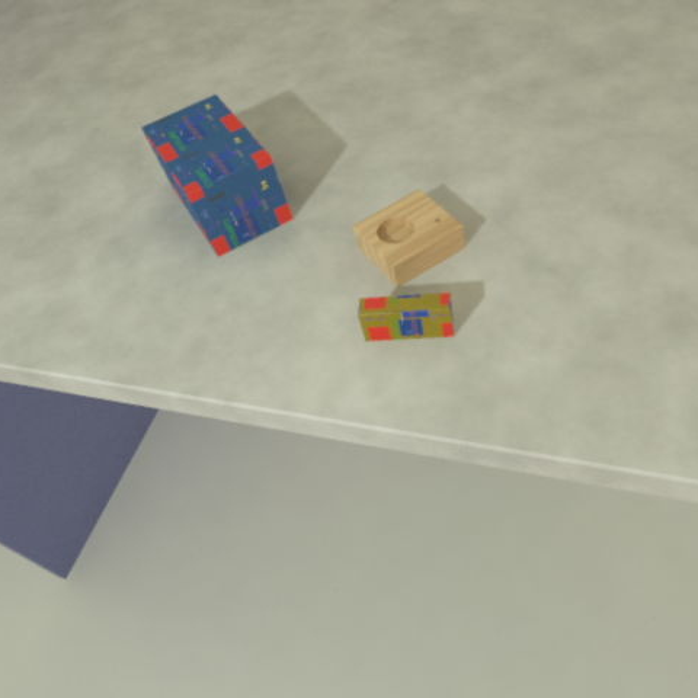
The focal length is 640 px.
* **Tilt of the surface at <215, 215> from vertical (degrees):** 0
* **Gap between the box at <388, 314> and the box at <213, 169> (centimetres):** 15.1
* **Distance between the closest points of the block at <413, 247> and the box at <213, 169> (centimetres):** 7.7
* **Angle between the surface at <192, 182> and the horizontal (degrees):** 1
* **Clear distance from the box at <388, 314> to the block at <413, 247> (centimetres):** 3.7
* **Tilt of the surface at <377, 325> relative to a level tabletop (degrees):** 90
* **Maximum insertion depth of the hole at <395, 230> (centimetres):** 0.9
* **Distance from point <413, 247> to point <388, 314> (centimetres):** 7.4
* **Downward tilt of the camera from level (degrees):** 51
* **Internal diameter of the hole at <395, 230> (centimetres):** 3.1
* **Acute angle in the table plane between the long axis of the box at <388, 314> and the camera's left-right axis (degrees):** 5
